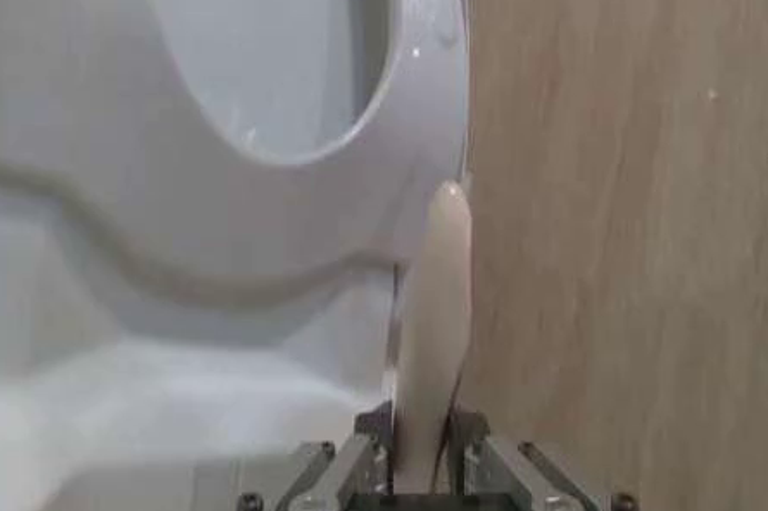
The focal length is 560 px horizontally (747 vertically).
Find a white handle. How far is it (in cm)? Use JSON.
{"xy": [439, 301], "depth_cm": 19.6}
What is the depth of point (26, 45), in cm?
27.8
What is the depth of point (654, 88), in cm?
70.1
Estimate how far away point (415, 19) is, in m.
0.451
